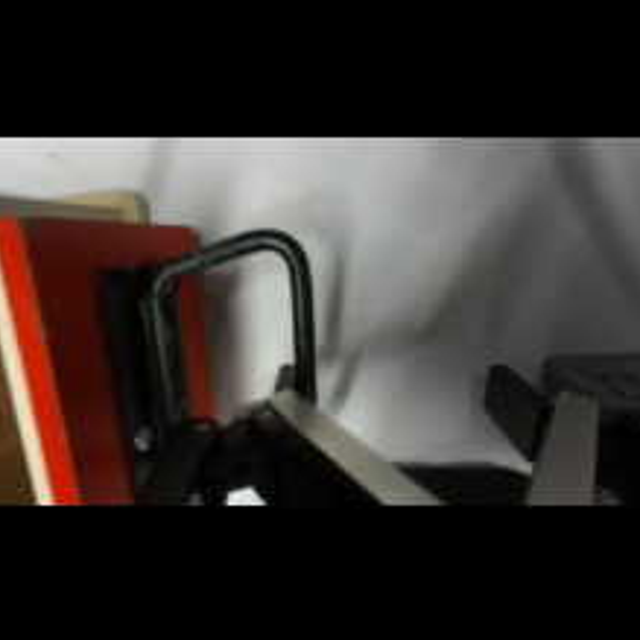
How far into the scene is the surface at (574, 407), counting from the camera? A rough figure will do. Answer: 0.10 metres.
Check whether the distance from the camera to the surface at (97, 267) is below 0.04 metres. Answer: No.
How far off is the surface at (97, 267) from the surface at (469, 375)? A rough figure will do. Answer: 0.15 metres.
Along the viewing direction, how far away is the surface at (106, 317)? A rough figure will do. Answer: 0.11 metres.
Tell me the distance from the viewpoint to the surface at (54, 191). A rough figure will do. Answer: 0.19 metres.
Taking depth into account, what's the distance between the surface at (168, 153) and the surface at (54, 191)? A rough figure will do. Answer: 0.07 metres.
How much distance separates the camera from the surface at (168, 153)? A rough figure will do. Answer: 0.17 metres.
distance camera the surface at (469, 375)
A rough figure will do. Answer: 0.16 metres.
